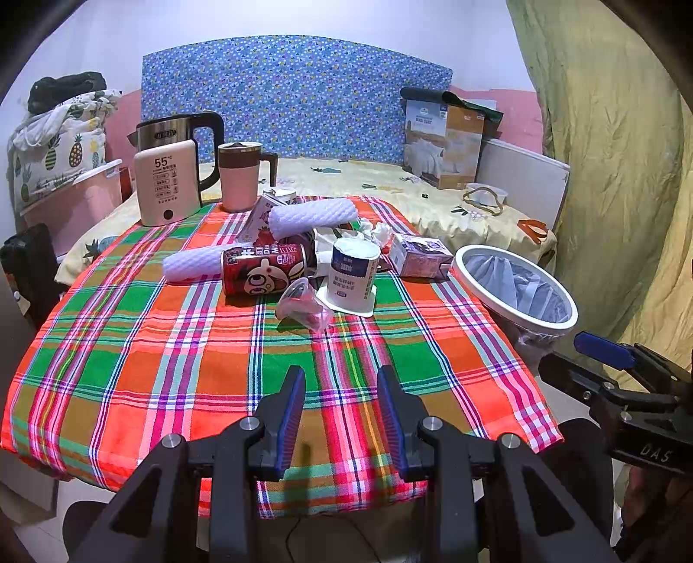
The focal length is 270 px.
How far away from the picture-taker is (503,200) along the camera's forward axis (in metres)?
1.16

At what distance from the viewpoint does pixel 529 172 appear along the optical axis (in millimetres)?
986

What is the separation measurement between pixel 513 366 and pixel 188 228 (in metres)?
0.51

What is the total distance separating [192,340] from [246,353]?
0.06 meters

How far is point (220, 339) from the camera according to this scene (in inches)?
8.49

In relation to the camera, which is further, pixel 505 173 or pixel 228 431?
pixel 505 173

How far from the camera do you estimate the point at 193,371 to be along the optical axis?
185mm

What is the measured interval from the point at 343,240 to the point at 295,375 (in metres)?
0.18

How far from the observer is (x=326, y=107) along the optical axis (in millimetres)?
1228

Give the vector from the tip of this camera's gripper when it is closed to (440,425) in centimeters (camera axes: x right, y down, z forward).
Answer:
(3.1, 0.4, -5.6)

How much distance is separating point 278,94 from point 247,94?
17.1 centimetres

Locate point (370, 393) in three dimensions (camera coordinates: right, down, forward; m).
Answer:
(0.020, 0.067, 0.191)

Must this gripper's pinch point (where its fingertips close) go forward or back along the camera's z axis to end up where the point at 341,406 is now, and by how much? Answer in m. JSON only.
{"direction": "forward", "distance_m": 0.049}

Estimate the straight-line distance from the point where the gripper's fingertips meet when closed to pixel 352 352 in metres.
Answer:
0.10

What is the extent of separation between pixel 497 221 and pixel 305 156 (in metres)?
1.12

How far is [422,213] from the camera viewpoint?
779mm

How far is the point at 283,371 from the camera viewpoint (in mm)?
200

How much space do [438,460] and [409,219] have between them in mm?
760

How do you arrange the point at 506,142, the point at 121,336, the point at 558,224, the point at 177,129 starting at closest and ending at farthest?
the point at 121,336 < the point at 177,129 < the point at 558,224 < the point at 506,142

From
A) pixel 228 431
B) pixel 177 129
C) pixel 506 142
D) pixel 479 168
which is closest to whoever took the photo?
pixel 228 431

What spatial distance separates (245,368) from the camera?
0.20 meters

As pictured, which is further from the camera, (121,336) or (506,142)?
(506,142)

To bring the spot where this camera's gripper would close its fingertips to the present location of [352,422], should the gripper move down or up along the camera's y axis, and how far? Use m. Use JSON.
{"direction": "down", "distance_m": 0.046}

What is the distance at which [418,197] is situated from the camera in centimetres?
96.6

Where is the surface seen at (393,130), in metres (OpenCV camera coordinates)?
(0.313, -1.092, 1.405)

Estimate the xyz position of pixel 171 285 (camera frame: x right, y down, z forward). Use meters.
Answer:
(-0.205, -0.022, 0.269)

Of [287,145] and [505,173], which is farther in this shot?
[287,145]
